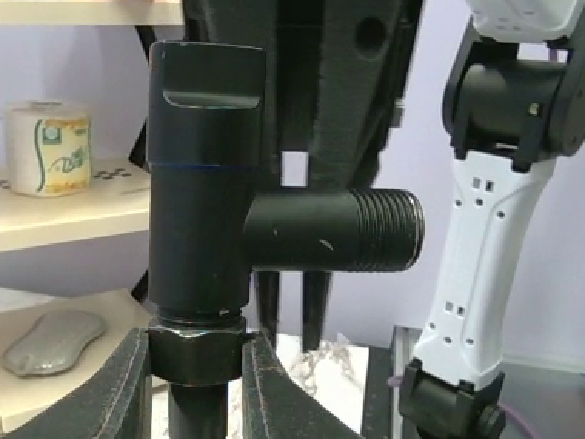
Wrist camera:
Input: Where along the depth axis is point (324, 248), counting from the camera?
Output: 139mm from the camera.
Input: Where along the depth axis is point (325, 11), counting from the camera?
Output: 154mm from the camera.
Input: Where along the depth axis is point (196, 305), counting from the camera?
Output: 130mm from the camera.
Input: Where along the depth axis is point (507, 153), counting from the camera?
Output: 463mm from the camera.
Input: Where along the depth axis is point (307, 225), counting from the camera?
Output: 138mm from the camera.
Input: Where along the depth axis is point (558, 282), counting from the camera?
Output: 824mm from the camera.
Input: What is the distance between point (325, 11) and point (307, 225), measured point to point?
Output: Estimated: 55mm.
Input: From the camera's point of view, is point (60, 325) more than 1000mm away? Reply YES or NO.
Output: NO
